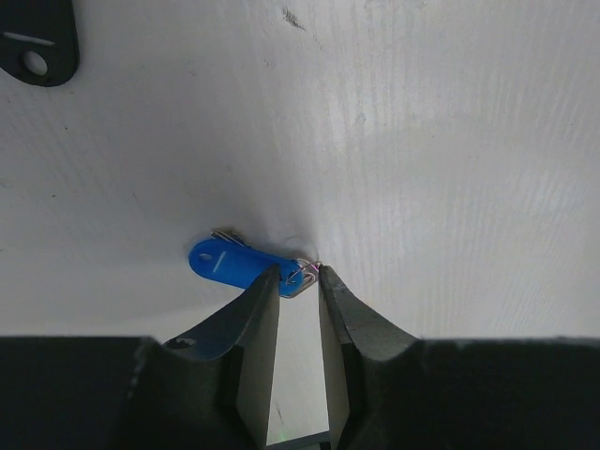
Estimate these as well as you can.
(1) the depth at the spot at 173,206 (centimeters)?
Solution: 13.1 cm from the camera.
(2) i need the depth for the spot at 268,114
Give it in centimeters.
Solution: It's about 11.7 cm away.
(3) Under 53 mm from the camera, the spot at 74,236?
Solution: No.
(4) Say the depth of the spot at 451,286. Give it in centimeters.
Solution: 18.8 cm or so.
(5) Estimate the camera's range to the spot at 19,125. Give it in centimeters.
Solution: Approximately 10.5 cm.
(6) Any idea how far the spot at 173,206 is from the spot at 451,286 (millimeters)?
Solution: I'd say 140 mm.
